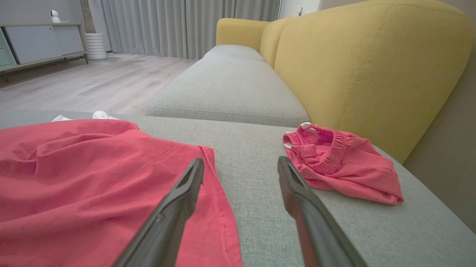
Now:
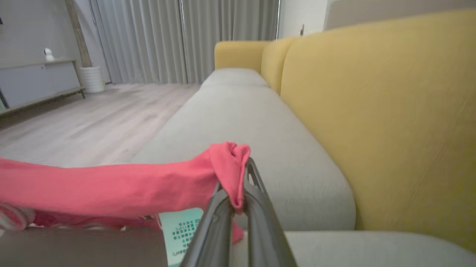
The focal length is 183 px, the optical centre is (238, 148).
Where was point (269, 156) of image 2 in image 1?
[256, 95]
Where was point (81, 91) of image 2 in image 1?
[85, 56]
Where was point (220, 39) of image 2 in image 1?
[222, 17]
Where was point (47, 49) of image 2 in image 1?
[53, 11]
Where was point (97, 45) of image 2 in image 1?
[100, 12]
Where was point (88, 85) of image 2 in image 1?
[90, 51]
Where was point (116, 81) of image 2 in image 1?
[117, 50]
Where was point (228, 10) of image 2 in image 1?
out of view
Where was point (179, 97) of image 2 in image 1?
[179, 70]
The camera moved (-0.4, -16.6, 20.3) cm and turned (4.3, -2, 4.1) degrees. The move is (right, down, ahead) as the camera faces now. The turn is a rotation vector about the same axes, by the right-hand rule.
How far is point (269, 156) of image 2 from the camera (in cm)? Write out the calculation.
Match in image 1: (256, 95)
Lens distortion: small
With the camera's turn undone = (256, 95) rotated by (-4.3, 2, -4.1) degrees = (259, 108)
Parallax in y = 108 - 156 = -48 px
Pixels from centre = 108 - 148 = -40 px
Depth = (focal length * move down - pixels from centre * move ahead) / parallax = (183 * (-16.6) - (-40) * 20.3) / (-48) = (-3037.8 - (-812)) / (-48) = -2225.8 / (-48) = 46.4 cm
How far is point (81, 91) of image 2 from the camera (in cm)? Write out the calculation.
Match in image 1: (85, 56)
Lens distortion: too large to triangulate
Estimated depth: about 234.3 cm
